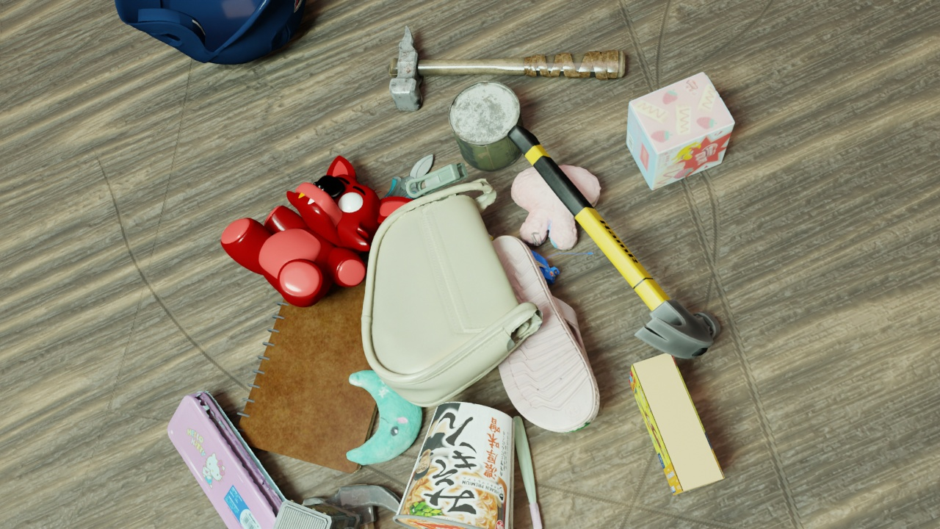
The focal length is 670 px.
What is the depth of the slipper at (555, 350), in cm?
75.2
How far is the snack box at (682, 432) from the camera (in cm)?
68.5
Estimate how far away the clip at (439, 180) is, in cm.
76.7
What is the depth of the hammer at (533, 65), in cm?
91.0
